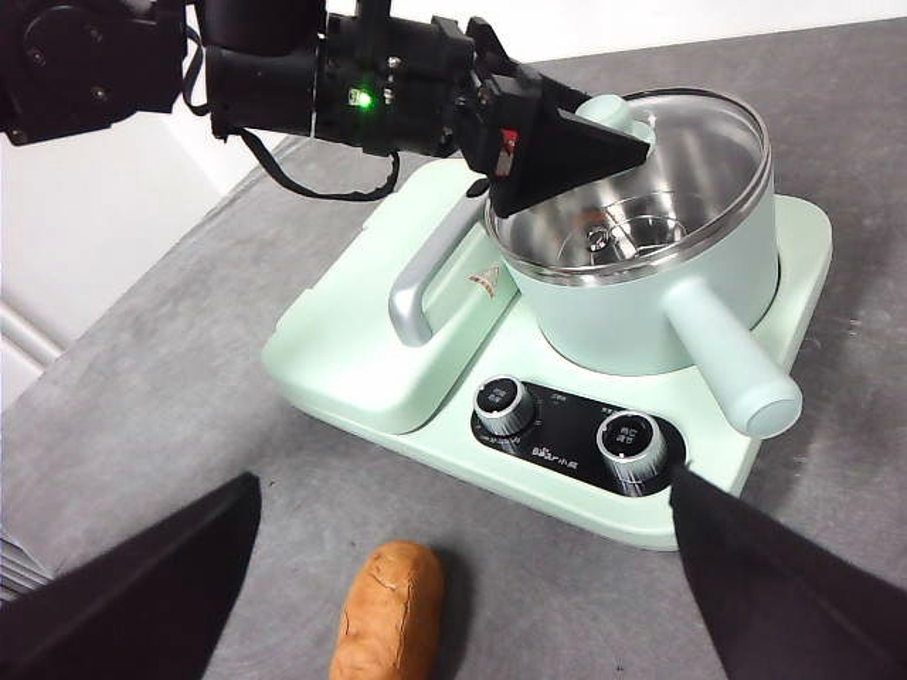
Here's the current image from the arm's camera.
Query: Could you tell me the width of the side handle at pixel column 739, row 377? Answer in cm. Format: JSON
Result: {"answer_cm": 2.9}
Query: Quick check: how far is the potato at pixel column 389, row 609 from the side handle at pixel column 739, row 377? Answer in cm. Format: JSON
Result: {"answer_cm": 22.1}
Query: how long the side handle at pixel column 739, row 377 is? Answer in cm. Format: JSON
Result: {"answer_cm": 8.6}
